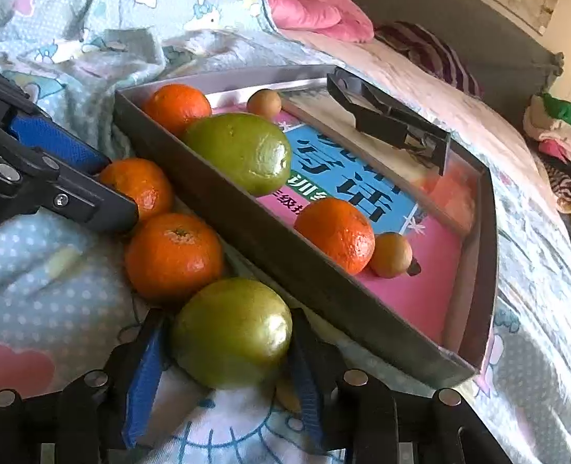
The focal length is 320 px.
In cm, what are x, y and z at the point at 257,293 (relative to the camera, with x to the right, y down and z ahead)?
(-0.9, 2.0, 10.3)

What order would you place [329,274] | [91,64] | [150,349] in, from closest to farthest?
[150,349], [329,274], [91,64]

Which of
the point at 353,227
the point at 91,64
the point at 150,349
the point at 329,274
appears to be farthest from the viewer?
the point at 91,64

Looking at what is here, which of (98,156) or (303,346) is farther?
(98,156)

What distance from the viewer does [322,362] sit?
0.087 m

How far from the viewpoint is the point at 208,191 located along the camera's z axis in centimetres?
13.4

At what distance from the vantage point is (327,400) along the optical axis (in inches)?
2.86

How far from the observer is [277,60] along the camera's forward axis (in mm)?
377

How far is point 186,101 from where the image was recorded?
0.154 m

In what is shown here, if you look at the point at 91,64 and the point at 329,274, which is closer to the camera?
the point at 329,274

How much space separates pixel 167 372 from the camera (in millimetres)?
105

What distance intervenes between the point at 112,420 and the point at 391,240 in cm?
14.3

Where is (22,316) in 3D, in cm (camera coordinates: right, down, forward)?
(-10.1, 3.4, 9.2)

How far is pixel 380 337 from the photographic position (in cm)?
11.5

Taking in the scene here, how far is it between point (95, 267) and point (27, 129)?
0.073 m

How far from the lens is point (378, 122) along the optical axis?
0.263 meters

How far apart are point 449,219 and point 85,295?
0.798 feet

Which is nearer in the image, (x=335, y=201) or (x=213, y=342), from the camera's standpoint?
(x=213, y=342)

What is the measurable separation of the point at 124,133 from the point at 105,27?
26.9 cm

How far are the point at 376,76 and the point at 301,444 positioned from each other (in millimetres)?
649

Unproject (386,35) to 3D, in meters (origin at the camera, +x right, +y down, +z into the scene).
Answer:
(0.564, -0.998, 1.385)

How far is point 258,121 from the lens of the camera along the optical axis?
0.149 meters

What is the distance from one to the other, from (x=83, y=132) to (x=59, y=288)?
0.318ft
